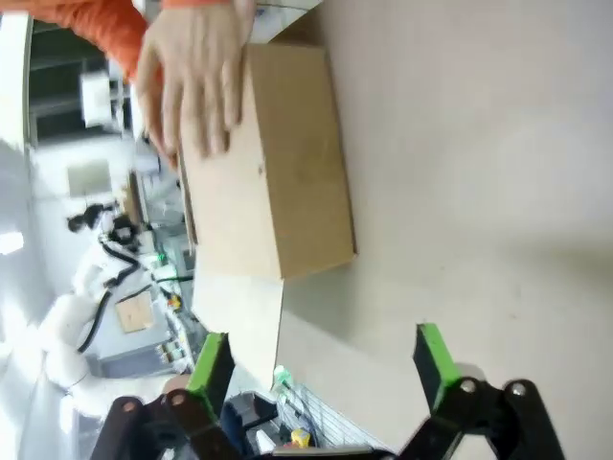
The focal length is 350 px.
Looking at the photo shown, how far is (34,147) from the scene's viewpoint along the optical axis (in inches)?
165.86

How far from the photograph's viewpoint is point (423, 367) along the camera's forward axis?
0.124 m

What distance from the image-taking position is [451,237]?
0.286 metres

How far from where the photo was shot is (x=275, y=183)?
0.333m

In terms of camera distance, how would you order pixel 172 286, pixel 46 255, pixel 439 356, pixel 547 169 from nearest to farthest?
1. pixel 439 356
2. pixel 547 169
3. pixel 172 286
4. pixel 46 255

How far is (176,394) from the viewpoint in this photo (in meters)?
0.097

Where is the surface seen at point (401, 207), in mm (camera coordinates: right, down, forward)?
(92, -31, 328)

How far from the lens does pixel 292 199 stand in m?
0.346

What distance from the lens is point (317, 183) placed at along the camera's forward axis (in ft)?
1.190

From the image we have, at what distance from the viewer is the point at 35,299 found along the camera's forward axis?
3904mm

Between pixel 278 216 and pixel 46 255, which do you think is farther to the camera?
pixel 46 255

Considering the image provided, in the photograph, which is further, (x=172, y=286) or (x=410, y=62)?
(x=172, y=286)

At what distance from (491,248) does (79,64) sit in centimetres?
643.1

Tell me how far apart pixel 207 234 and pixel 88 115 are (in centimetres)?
471.9

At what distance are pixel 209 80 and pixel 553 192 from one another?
0.315 metres

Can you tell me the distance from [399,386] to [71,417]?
5.547 meters

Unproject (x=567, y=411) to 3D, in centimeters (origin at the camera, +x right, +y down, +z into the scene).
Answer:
(21.8, 14.4, 20.5)

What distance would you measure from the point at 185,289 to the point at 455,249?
2.290 meters

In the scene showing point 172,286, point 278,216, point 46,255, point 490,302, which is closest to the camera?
point 490,302

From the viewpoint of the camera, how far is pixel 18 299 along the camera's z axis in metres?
3.314

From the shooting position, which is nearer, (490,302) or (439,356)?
(439,356)

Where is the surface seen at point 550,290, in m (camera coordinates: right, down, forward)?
(0.183, 0.039, 0.214)

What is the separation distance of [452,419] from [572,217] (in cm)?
19.1
